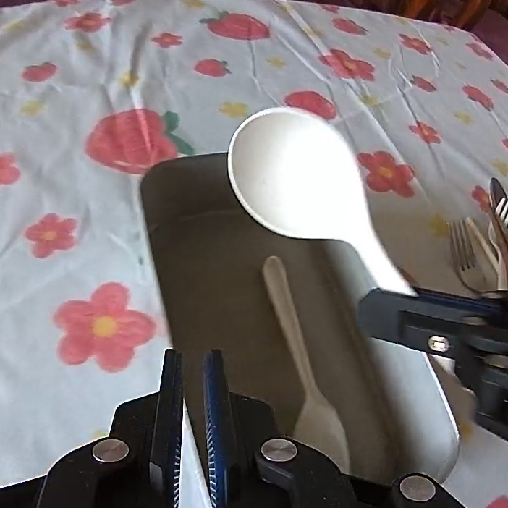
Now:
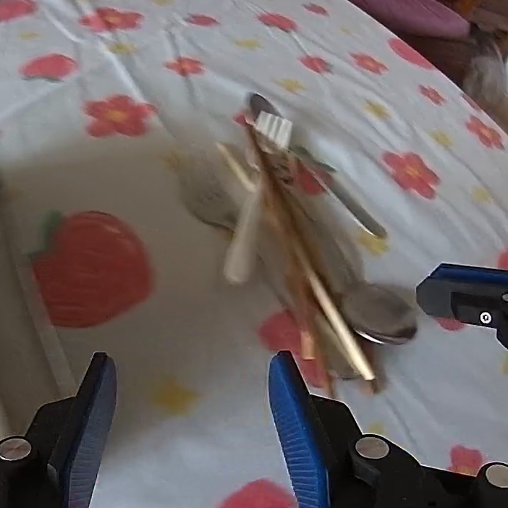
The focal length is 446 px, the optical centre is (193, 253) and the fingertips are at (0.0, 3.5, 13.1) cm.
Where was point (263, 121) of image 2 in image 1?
[500, 204]
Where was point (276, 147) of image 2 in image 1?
[507, 229]
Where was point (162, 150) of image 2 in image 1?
[429, 215]
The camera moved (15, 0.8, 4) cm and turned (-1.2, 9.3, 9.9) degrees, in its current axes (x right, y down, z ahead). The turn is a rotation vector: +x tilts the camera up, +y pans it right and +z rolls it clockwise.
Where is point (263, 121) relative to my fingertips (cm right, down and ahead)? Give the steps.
Same point in image 1: (500, 204)
Lens distortion: too large to triangulate
Depth by eye ≈ 31.8 cm
Right of the camera ≈ 5.1 cm
Down from the camera ≈ -9.8 cm
Offset = (right, down, depth) - fingertips = (5.1, -9.8, 31.8) - (0.0, 3.5, 13.1) = (5.1, -13.3, 18.7) cm
Would closing now pinch that exact spot? no
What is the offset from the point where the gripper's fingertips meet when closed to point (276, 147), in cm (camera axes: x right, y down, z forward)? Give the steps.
Same point in image 1: (507, 229)
Lens distortion: too large to triangulate
Depth by eye ≈ 31.7 cm
Right of the camera ≈ 6.0 cm
Down from the camera ≈ -7.7 cm
Offset = (right, down, depth) - fingertips = (6.0, -7.7, 31.7) - (0.0, 3.5, 13.1) = (6.0, -11.2, 18.6) cm
Would closing now pinch that exact spot? no
